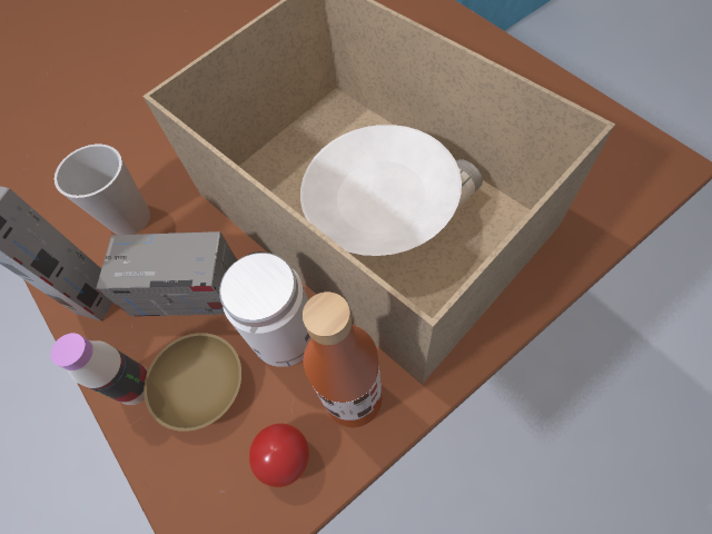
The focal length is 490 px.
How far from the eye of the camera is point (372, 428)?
494mm

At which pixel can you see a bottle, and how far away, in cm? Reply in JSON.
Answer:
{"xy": [340, 362], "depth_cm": 34.6}

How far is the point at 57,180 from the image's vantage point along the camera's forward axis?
54.8 cm

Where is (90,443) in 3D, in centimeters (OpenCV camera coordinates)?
(-76.5, 50.8, 140.1)

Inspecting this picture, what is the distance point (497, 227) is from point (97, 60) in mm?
693

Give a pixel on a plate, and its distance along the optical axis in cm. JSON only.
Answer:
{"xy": [381, 189], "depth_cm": 57.4}

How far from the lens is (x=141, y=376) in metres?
0.506

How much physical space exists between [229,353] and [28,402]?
4.314 ft

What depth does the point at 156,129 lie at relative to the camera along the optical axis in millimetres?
712

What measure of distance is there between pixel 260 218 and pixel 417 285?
0.634ft

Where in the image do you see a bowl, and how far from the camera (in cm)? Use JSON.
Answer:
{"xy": [193, 382], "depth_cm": 52.6}

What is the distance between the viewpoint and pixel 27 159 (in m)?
0.702

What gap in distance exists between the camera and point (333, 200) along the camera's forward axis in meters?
0.573

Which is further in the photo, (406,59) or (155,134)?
(155,134)

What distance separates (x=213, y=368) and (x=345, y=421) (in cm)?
16.4

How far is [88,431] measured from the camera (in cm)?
141.8

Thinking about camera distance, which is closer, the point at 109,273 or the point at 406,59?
the point at 109,273

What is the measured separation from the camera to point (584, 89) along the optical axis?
0.690m

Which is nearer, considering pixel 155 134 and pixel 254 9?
pixel 155 134

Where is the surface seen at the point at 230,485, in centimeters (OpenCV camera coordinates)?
(-12.3, 21.5, 47.8)

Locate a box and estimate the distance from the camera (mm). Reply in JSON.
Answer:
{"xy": [166, 273], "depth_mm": 506}
